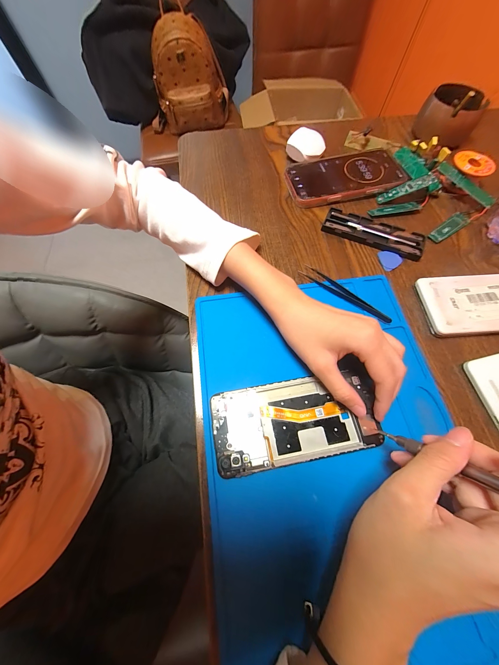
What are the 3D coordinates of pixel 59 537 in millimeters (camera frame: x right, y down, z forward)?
(-241, 260, 298)

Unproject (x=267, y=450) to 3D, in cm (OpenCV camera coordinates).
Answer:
(1.6, 10.3, 20.5)

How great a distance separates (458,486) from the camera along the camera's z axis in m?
0.146

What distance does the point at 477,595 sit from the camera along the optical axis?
0.104m

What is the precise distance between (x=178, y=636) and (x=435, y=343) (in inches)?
40.78

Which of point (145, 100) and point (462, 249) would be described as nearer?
point (462, 249)

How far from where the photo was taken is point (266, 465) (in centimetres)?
20.1

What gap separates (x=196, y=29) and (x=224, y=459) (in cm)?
116.0

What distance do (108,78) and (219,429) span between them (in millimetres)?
1297

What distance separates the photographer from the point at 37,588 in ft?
1.000

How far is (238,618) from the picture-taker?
166 millimetres

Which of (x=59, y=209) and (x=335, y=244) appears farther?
(x=335, y=244)

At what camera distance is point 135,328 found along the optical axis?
1.561 ft

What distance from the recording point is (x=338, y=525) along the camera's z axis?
18.8cm

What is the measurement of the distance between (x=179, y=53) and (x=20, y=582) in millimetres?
1225

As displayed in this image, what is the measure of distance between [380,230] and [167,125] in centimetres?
104.4

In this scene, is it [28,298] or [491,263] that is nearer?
[491,263]

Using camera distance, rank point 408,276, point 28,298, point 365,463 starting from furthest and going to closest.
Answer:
point 28,298 → point 408,276 → point 365,463

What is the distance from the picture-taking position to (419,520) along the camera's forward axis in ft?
0.411

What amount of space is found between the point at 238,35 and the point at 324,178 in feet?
3.377

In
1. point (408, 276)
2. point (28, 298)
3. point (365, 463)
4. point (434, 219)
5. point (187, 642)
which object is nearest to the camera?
point (365, 463)

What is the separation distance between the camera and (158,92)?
2.656 feet

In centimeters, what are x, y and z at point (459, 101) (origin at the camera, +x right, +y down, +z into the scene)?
(34.1, -37.6, 38.2)
